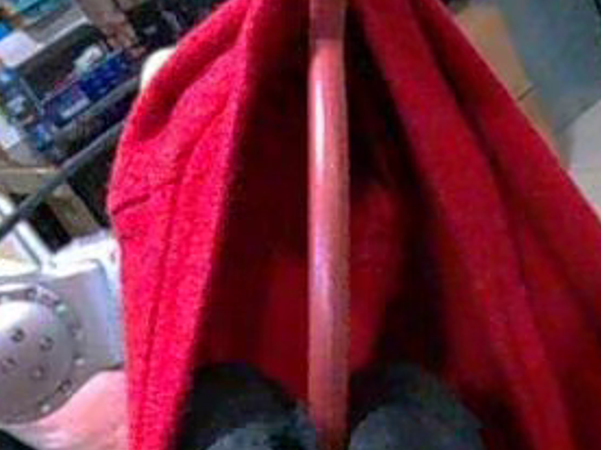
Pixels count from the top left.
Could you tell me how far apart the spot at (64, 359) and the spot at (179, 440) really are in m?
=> 0.279m
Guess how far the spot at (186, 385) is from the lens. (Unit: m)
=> 0.084m
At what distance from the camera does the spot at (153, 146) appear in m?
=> 0.130m
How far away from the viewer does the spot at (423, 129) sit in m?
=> 0.110m
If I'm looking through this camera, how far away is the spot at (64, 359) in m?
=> 0.342m
